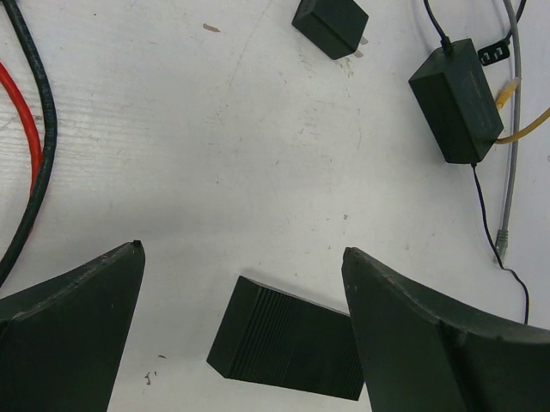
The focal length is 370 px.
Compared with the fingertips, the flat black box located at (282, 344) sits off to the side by 25 mm right.
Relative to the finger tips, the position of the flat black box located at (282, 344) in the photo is lower.
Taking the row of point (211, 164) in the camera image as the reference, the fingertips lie below it.
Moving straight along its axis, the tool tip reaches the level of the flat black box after 14 mm.
